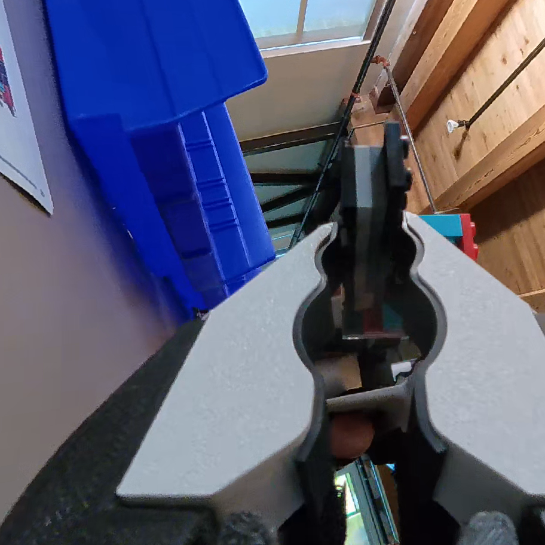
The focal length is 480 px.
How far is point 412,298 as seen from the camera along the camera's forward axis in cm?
10.1

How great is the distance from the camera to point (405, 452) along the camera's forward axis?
222 millimetres

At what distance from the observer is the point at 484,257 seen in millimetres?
4616

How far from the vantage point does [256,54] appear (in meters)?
0.268

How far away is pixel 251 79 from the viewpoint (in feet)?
0.858

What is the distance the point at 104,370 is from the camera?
21.5 cm

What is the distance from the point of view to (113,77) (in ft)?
0.900

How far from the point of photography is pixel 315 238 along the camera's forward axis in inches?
4.72

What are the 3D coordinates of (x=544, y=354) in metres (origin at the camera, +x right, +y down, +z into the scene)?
(0.048, 0.014, 0.077)

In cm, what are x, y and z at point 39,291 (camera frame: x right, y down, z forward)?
(-7.0, 0.6, 17.0)

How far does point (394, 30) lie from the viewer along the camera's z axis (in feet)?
14.771
